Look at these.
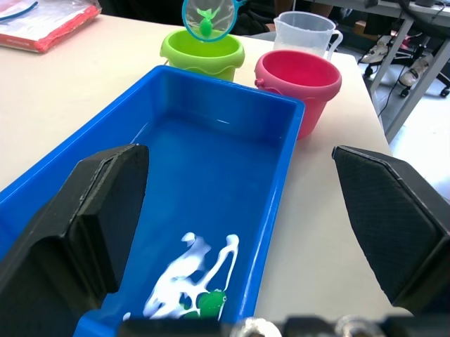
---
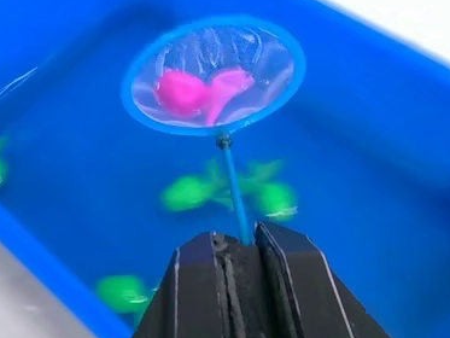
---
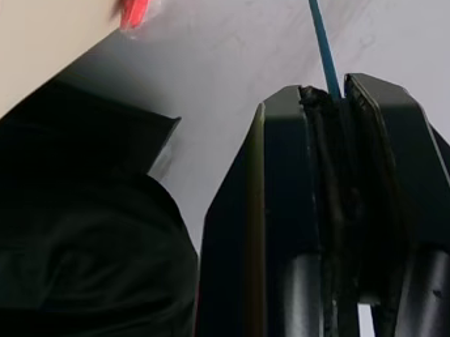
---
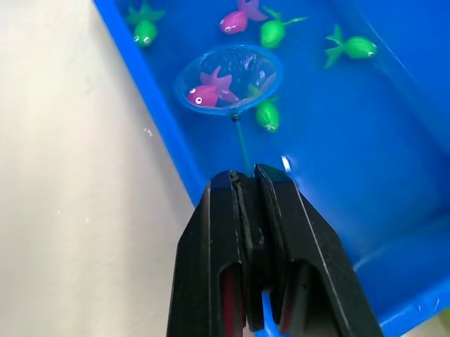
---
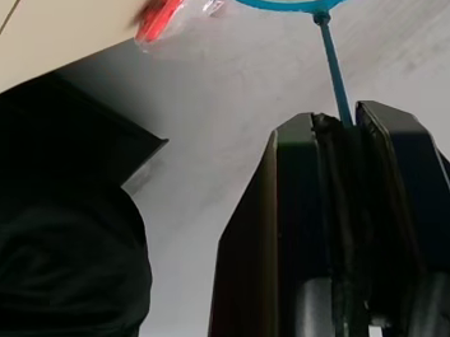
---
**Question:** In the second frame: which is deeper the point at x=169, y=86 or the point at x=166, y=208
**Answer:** the point at x=166, y=208

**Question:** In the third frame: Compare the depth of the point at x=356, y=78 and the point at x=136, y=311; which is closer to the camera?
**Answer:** the point at x=356, y=78

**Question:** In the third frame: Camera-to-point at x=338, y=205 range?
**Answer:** 6.6 centimetres

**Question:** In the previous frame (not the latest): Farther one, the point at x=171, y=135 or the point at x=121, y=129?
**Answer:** the point at x=121, y=129

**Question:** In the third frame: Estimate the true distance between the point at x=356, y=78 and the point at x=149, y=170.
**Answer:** 90.9 centimetres

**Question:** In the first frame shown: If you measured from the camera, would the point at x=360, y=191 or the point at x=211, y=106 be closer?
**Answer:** the point at x=360, y=191

